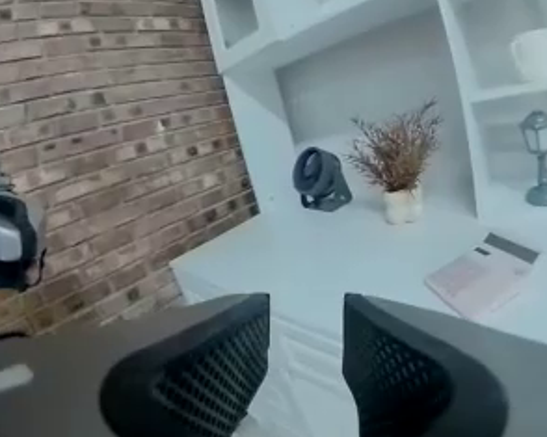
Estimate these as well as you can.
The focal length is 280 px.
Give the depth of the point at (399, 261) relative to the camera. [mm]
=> The camera is 491 mm from the point at (399, 261).
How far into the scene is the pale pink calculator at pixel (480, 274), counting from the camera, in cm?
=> Maybe 34.2 cm.
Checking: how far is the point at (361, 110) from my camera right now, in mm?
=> 854 mm.
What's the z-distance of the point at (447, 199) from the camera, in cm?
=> Roughly 63.3 cm.
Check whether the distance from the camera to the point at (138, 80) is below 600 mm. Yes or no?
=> No
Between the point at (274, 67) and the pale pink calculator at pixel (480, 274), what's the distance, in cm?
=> Just about 98.5 cm.
